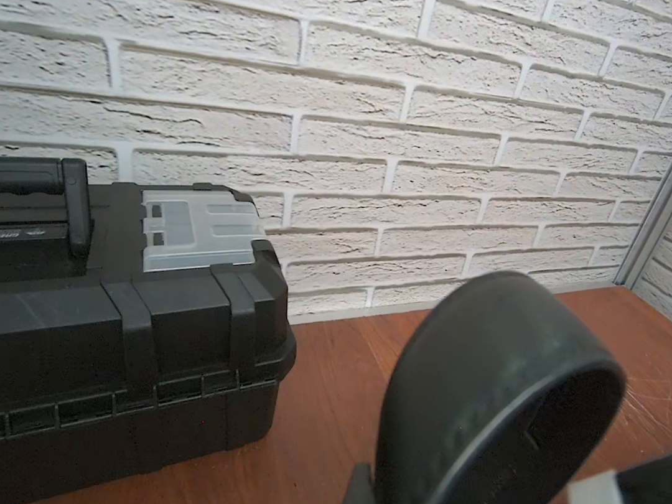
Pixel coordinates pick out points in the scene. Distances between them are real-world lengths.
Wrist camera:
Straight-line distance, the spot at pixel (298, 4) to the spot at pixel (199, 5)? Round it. 9 cm.
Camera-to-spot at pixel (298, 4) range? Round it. 43 cm.
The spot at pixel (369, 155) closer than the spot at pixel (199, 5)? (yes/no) No.
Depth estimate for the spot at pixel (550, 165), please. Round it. 64 cm.
